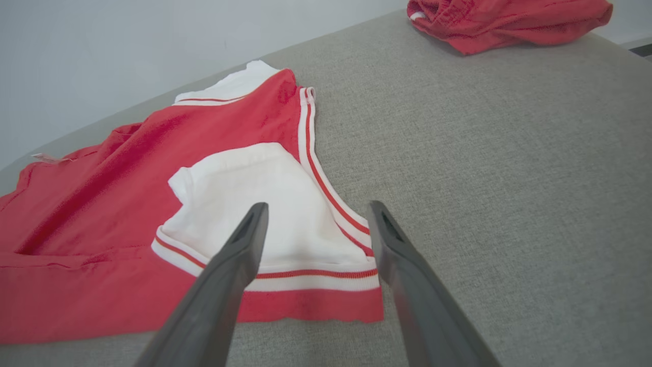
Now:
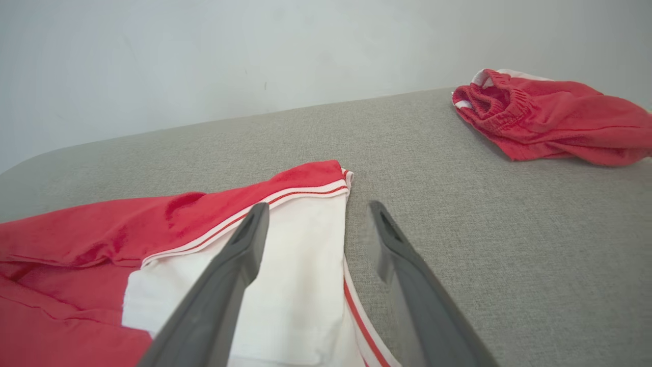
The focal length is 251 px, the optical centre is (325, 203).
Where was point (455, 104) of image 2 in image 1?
[410, 17]
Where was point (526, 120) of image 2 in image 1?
[471, 12]
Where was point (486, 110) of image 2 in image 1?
[435, 12]
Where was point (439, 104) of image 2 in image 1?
[396, 23]
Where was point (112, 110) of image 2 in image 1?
[76, 100]
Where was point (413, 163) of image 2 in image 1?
[373, 76]
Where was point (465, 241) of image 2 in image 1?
[424, 128]
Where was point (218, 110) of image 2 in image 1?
[182, 79]
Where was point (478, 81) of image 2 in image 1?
out of view
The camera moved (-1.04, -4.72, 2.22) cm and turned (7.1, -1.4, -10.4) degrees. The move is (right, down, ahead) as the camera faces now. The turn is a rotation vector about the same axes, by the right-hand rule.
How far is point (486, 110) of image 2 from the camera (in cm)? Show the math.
Match in image 1: (435, 12)
Lens distortion: small
With the camera's turn undone = (435, 12) rotated by (-7.1, 1.4, 10.4) degrees = (462, 76)
Parallax in y = 76 - 110 = -34 px
Pixels from centre = 76 - 203 = -127 px
Depth = (focal length * move down - pixels from centre * move ahead) / parallax = (251 * (-4.72) - (-127) * 2.22) / (-34) = (-1184.72 - (-281.94)) / (-34) = -902.78 / (-34) = 26.6 cm
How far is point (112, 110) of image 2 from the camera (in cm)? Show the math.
Match in image 1: (76, 100)
Lens distortion: too large to triangulate
Depth by eye ≈ 60.6 cm
